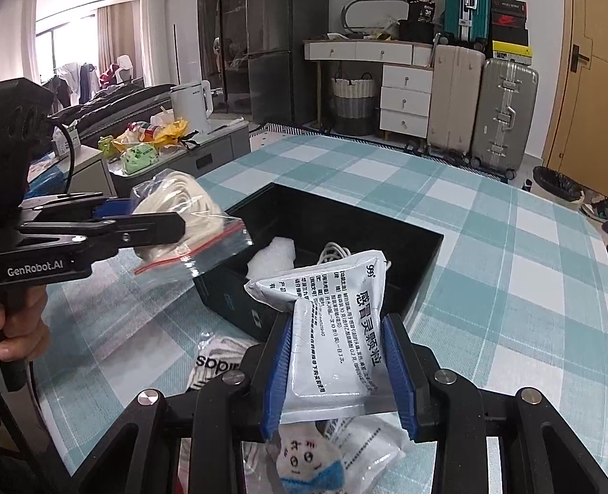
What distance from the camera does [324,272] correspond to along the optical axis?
0.432 ft

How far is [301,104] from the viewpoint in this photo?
85.63 inches

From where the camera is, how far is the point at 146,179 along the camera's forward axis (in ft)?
2.775

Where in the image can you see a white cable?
(331, 252)

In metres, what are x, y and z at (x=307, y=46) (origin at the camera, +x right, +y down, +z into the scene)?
(-0.019, -1.492, 1.813)

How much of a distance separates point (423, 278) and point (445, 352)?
0.268ft

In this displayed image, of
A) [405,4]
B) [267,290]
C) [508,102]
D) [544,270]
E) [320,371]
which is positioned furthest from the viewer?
[405,4]

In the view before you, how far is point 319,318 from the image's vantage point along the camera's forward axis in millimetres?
120

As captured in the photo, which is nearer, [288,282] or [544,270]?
[288,282]

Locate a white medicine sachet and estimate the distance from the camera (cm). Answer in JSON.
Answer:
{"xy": [331, 345], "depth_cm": 11.2}

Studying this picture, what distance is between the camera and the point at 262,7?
1.773m

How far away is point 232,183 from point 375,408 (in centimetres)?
43.4

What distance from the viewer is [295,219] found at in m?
0.294

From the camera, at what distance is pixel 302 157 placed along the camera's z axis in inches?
21.39

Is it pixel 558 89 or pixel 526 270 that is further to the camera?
pixel 558 89

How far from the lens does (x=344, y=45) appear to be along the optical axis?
1.648 metres

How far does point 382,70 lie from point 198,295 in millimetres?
2129

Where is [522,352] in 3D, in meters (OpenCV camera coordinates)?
(0.187, 0.093, 0.190)

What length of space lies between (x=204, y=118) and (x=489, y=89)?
60.02 inches

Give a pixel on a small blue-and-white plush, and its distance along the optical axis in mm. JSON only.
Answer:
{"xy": [307, 464], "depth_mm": 121}
